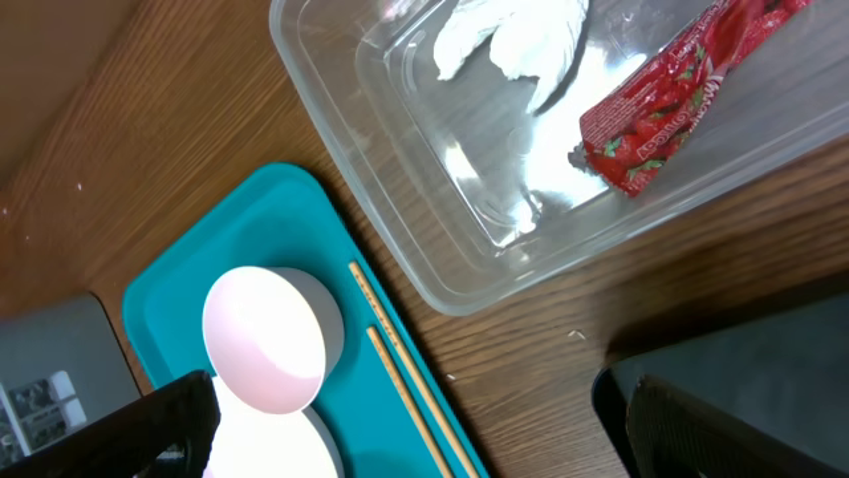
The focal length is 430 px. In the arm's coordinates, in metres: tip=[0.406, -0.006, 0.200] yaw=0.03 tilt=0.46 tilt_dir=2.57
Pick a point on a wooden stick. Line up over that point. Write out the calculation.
Wooden stick: at (390, 331)
Going straight down, the gripper lands at: (511, 276)
Gap right in the picture ≈ -0.106 m
Gap up in the picture ≈ -0.078 m
Picture right, in the arm's axes = (cos(yaw), sin(yaw)) = (cos(0.03), sin(0.03)) = (1.000, 0.030)
Picture up, in the arm's axes = (-sin(yaw), cos(yaw)) = (-0.030, 1.000)
Move = gap right × picture right + gap up × picture up = -0.106 × (1.000, 0.030) + (-0.078) × (-0.030, 1.000) = (-0.104, -0.081) m
Goal = tip + move = (0.406, -0.006) + (-0.104, -0.081) = (0.302, -0.087) m
Distance to move = √((-0.104)² + (-0.081)²) = 0.132 m
Lined up before moving (within 0.02 m)? 0.132 ≥ 0.02, so no
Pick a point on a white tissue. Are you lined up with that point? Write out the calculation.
White tissue: at (535, 27)
Going straight down, the gripper lands at: (511, 276)
Gap right in the picture ≈ -0.005 m (as if seen from straight overhead; perspective puts the point's pixel right of the landing spot)
Gap up in the picture ≈ 0.126 m
Picture right, in the arm's axes = (cos(yaw), sin(yaw)) = (cos(0.03), sin(0.03)) = (1.000, 0.030)
Picture up, in the arm's axes = (-sin(yaw), cos(yaw)) = (-0.030, 1.000)
Move = gap right × picture right + gap up × picture up = -0.005 × (1.000, 0.030) + 0.126 × (-0.030, 1.000) = (-0.009, 0.126) m
Goal = tip + move = (0.406, -0.006) + (-0.009, 0.126) = (0.397, 0.120) m
Distance to move = √((-0.009)² + 0.126²) = 0.126 m
Lined up (within 0.02 m)? 0.126 ≥ 0.02, so no
